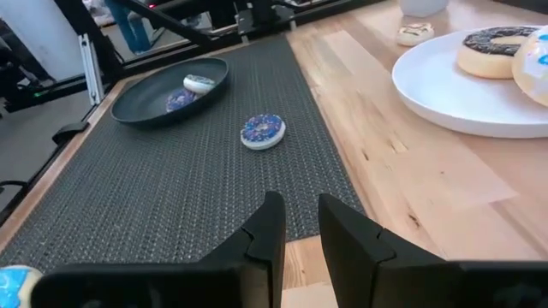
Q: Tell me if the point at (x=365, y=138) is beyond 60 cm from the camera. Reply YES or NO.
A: NO
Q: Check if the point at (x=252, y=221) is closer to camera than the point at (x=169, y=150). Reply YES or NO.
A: YES
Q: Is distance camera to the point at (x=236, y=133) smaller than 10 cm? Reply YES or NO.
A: NO
